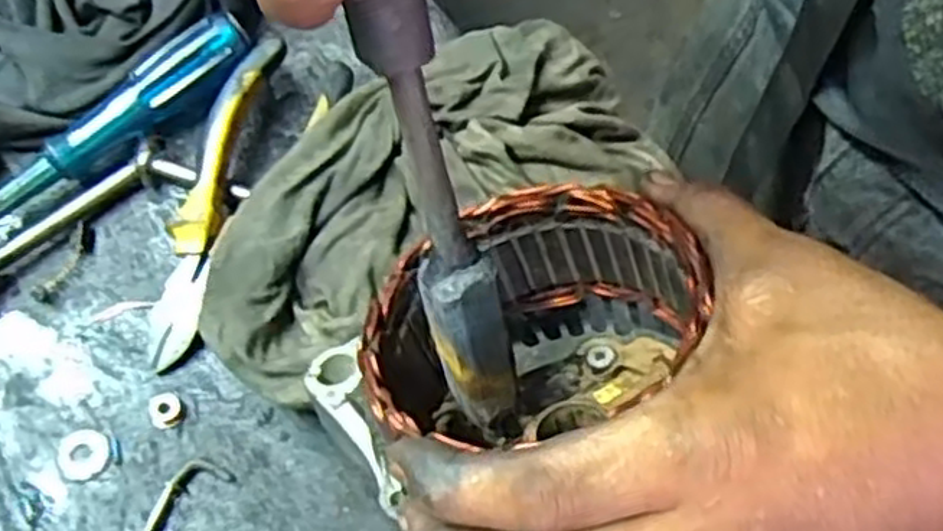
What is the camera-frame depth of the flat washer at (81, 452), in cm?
38.5
